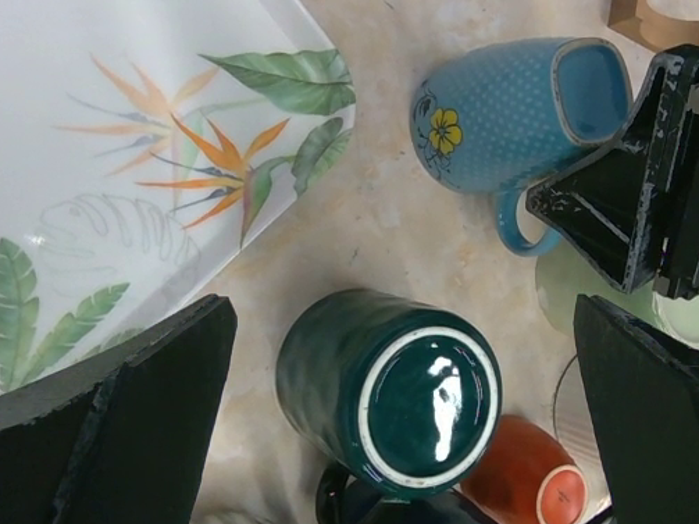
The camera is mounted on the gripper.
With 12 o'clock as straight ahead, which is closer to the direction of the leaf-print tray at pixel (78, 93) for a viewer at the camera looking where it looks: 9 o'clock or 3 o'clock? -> 9 o'clock.
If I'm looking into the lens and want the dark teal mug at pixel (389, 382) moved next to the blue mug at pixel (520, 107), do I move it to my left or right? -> Left.
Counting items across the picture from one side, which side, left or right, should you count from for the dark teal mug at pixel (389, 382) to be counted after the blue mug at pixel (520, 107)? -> Right.
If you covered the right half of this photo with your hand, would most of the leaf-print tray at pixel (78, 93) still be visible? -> Yes.
